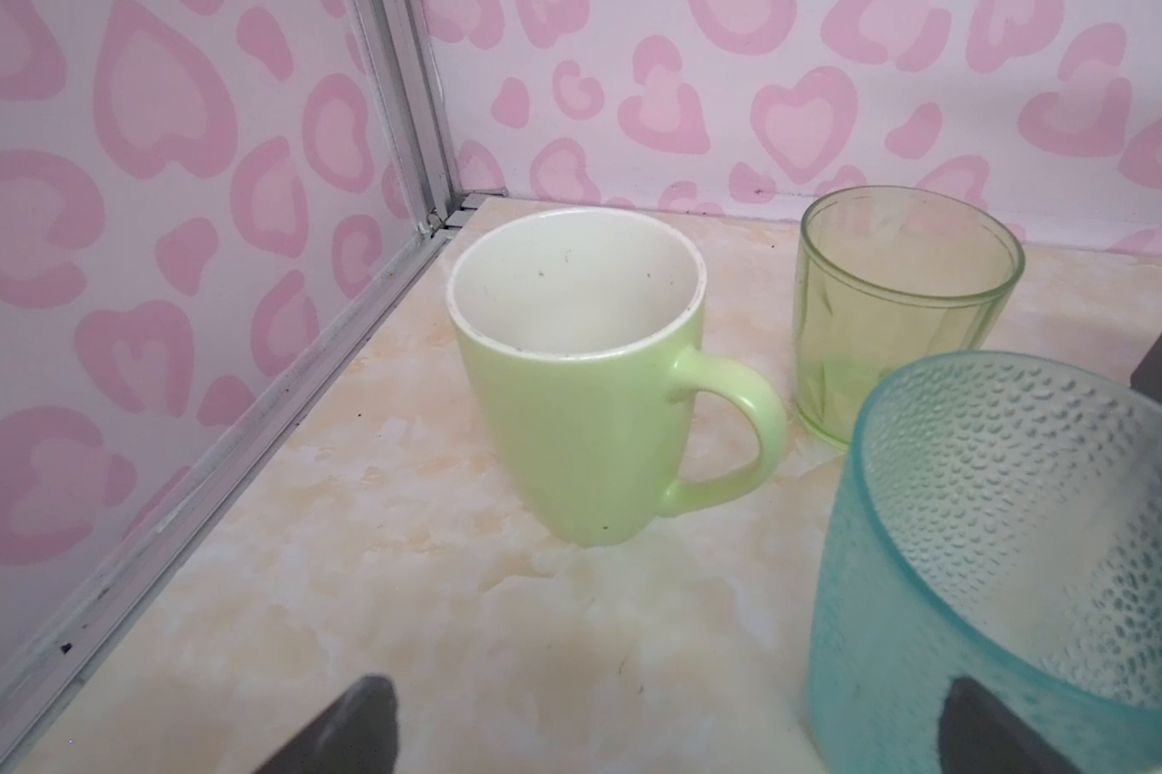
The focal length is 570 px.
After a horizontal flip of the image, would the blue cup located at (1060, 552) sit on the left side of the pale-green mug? yes
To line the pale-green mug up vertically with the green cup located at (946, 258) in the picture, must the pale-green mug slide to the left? no
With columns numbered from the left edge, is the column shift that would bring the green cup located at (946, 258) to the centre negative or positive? negative
